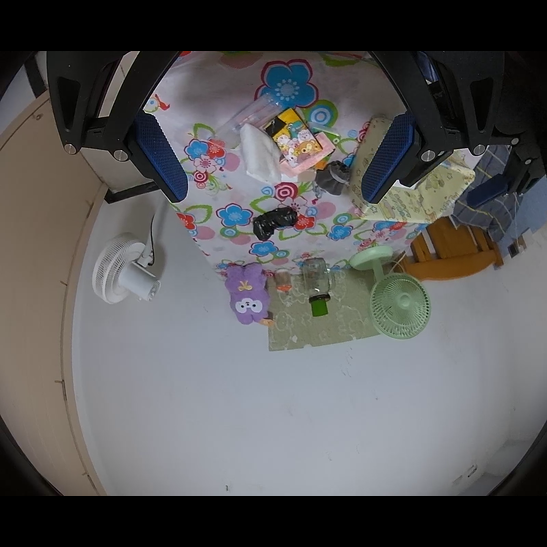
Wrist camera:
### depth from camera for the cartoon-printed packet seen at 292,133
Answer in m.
0.237

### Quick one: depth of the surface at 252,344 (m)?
0.706

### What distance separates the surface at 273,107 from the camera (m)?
0.213

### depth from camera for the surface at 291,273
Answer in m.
0.779

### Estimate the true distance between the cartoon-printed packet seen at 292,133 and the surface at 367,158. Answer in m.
0.123

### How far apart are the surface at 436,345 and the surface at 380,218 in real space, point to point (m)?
0.736

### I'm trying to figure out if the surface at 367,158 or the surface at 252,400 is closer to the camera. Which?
surface at 367,158

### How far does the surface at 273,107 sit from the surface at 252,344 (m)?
0.699

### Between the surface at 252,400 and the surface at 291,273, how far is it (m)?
0.496

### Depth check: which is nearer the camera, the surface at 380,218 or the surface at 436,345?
surface at 380,218

